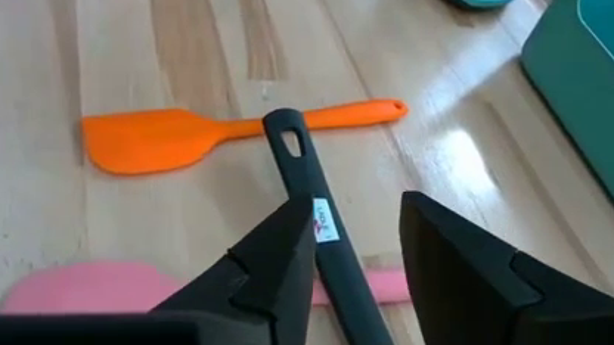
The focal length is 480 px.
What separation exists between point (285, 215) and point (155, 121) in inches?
7.27

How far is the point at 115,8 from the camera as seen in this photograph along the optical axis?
0.30 metres

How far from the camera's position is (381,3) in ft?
1.38

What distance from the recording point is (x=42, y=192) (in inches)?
8.68

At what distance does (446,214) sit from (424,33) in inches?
14.11

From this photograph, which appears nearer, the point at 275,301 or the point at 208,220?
the point at 275,301

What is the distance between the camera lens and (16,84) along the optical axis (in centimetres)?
24.7

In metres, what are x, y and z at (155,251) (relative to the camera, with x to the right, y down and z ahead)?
(-0.068, 0.035, 0.223)

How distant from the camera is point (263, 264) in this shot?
2.86 inches

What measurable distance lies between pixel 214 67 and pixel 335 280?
155 millimetres

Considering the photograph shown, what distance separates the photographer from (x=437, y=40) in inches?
16.43

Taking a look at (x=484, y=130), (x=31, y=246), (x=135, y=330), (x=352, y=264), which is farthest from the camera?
(x=484, y=130)

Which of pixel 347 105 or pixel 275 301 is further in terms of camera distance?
pixel 347 105

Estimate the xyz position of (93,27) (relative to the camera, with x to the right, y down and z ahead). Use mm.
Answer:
(-129, -88, 287)

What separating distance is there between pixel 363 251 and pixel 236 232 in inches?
2.74

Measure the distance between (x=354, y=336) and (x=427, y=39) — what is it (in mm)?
283

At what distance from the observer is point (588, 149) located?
0.38 meters

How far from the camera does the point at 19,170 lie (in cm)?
22.3

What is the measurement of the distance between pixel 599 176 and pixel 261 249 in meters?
0.38

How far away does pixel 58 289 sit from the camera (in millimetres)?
198

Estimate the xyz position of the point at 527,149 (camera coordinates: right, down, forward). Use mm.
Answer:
(173, -18, 370)

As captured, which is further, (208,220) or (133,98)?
(133,98)

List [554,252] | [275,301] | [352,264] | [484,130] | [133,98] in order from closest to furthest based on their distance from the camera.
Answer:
1. [275,301]
2. [352,264]
3. [133,98]
4. [554,252]
5. [484,130]
